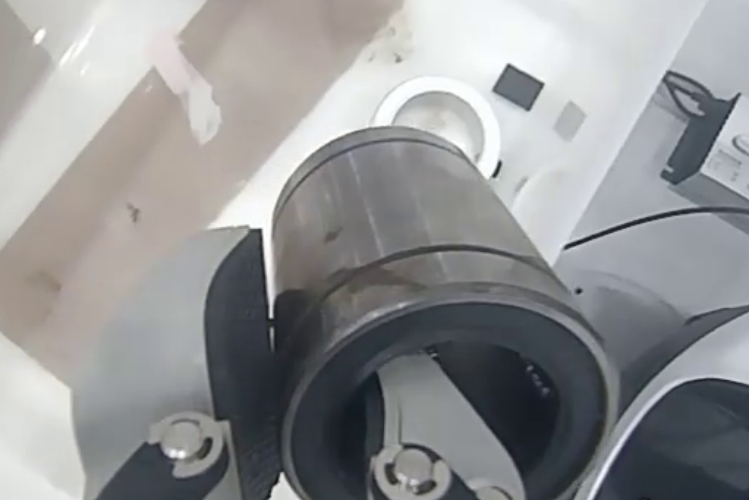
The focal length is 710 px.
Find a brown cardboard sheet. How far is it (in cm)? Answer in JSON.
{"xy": [271, 40], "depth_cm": 28.0}
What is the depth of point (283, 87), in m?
0.278
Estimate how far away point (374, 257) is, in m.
0.120
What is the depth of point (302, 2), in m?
0.282
